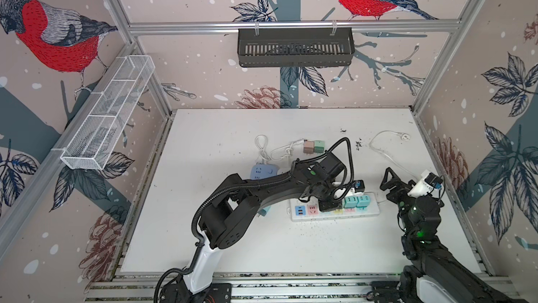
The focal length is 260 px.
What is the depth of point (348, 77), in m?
1.156
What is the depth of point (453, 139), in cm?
100.4
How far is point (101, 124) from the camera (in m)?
0.767
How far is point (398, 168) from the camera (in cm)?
101.9
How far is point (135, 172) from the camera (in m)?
1.034
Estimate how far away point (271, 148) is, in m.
1.084
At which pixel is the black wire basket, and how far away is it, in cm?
(278, 48), 107.6 cm
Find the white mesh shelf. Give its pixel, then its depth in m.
(129, 73), 0.926 m
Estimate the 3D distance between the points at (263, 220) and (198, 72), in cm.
66.6
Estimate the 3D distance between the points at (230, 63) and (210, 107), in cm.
27.0
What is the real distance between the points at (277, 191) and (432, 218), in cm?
38.5
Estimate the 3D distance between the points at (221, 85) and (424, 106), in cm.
94.4
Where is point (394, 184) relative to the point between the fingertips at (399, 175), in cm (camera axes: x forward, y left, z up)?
-8.5, 5.2, -1.2
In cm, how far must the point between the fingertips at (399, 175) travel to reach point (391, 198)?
10.8
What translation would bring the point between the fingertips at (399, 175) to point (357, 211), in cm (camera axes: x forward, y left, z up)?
3.6, 12.4, -12.8
